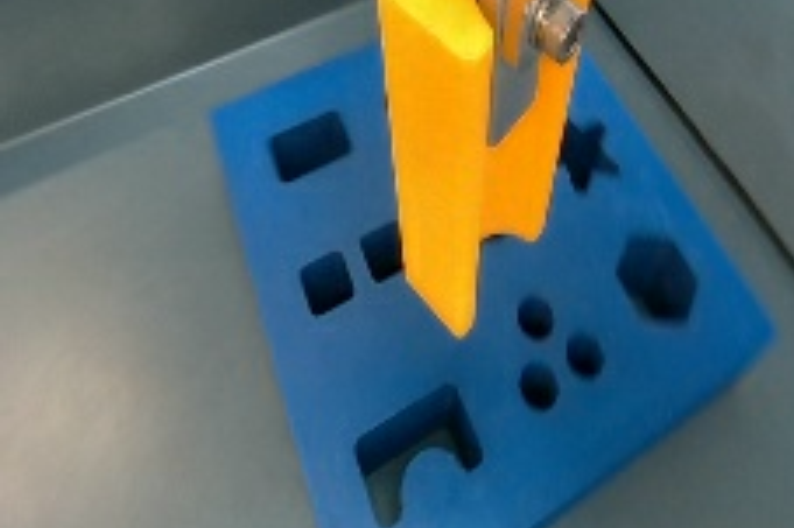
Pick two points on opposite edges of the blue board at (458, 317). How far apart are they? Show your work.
Actual size ~ 23.2 cm
Endpoints: (276, 371), (716, 243)
Size in the image = sqrt((716 - 276)**2 + (371 - 243)**2) = 458 px
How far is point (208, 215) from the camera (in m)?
0.346
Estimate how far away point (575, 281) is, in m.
0.280
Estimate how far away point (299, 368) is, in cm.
25.2
